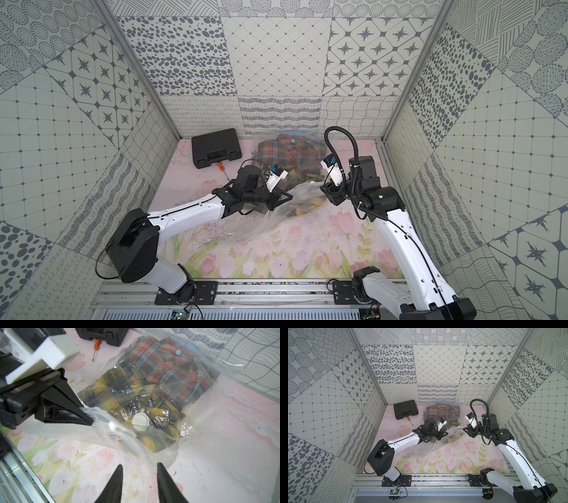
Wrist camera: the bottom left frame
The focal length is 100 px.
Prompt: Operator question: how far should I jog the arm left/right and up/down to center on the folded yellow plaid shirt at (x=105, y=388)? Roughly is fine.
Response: Left: 0.13 meters / up: 0.00 meters.

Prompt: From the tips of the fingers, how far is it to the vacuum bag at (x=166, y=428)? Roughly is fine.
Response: 0.23 meters.

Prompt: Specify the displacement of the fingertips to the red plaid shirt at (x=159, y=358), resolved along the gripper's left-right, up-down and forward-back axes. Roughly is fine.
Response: Right: 0.08 meters / up: 0.10 meters / forward: 0.38 meters.

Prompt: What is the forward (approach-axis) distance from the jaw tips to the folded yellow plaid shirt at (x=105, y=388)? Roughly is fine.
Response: 0.31 meters.

